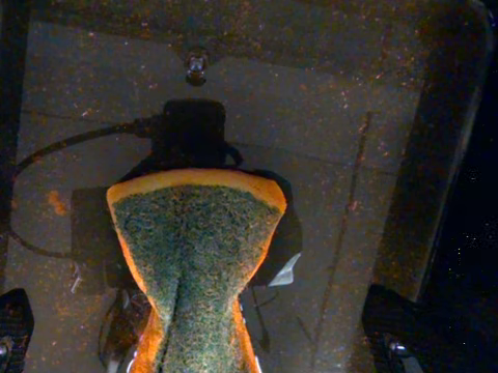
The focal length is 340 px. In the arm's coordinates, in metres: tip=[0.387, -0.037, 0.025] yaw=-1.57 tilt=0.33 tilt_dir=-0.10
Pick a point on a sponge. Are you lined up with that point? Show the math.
Sponge: pixel (194, 258)
Going straight down, the gripper lands at: (196, 298)
Error right in the picture ≈ -0.001 m
Error up in the picture ≈ 0.012 m
Picture right, in the arm's axes = (cos(yaw), sin(yaw)) = (cos(-1.57), sin(-1.57)) = (0.001, -1.000)
Picture up, in the arm's axes = (-sin(yaw), cos(yaw)) = (1.000, 0.001)
Move = error right × picture right + error up × picture up = -0.001 × (0.001, -1.000) + 0.012 × (1.000, 0.001) = (0.012, 0.001) m
Goal = tip + move = (0.387, -0.037) + (0.012, 0.001) = (0.399, -0.036) m
Length of the move = √(0.012² + 0.001²) = 0.012 m
Lined up (within 0.02 m)? 0.012 < 0.02, so yes
